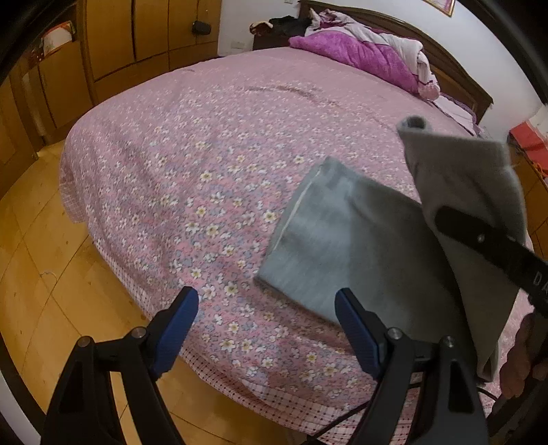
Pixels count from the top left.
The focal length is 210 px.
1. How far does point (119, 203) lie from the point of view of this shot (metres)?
0.186 m
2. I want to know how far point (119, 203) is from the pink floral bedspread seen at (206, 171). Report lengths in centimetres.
10.6 cm
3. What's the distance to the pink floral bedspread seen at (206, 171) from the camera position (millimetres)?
183 mm
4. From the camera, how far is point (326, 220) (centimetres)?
16.1 cm
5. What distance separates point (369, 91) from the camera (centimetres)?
47.6 cm
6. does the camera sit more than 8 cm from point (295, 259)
Yes
